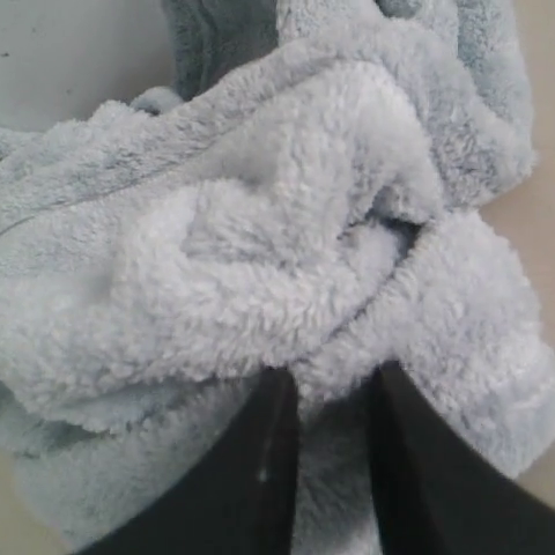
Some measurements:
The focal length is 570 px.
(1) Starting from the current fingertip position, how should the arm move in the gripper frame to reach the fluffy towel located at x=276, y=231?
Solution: Left: 0.010 m, then up: 0.038 m, then forward: 0.001 m
